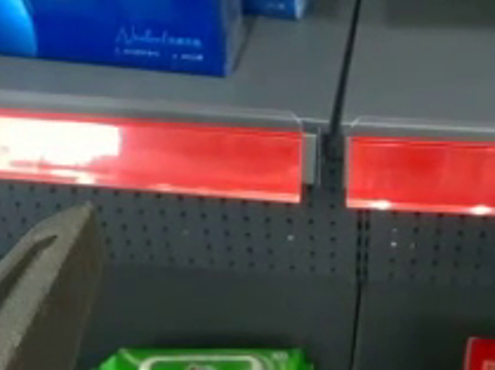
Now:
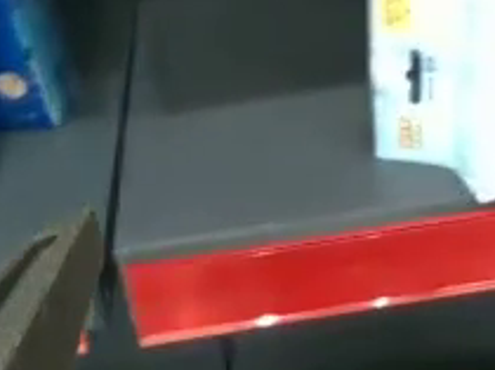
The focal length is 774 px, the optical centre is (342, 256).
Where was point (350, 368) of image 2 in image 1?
[471, 319]
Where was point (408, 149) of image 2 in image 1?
out of view
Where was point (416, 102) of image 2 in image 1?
out of view
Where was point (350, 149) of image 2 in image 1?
out of view
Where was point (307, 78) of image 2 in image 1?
out of view
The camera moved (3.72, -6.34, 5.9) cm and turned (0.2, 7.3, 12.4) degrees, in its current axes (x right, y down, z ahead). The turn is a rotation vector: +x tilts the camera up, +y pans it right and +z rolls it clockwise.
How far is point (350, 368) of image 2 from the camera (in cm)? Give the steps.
Same point in image 1: (471, 319)
Lens distortion: small
With the camera's turn undone = (471, 319) rotated by (-0.2, -7.3, -12.4) degrees = (383, 303)
Shift in y = 303 - 368 = -65 px
Pixels from centre = 303 - 256 = 47 px
Depth = (focal length · move down - pixels from centre · move ahead) / shift = (774 · (-6.34) - 47 · 5.9) / (-65) = (-4907.16 - 277.3) / (-65) = -5184.46 / (-65) = 79.8 cm
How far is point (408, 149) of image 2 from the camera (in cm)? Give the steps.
Same point in image 1: out of view, so can't triangulate
Depth ≈ 39.7 cm
